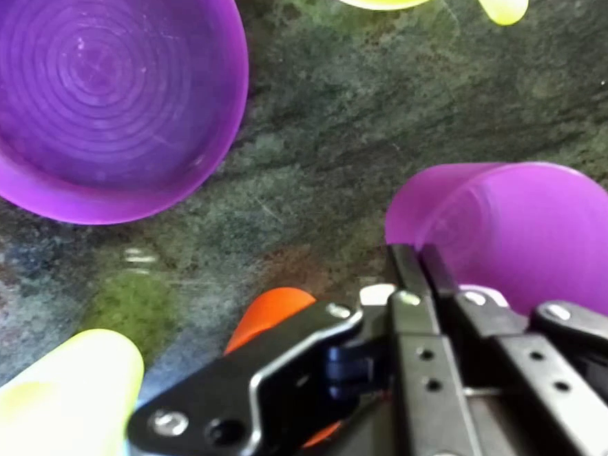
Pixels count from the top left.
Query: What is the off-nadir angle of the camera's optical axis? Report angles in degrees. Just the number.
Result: 14
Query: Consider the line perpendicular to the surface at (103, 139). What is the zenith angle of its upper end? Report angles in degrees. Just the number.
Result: 1
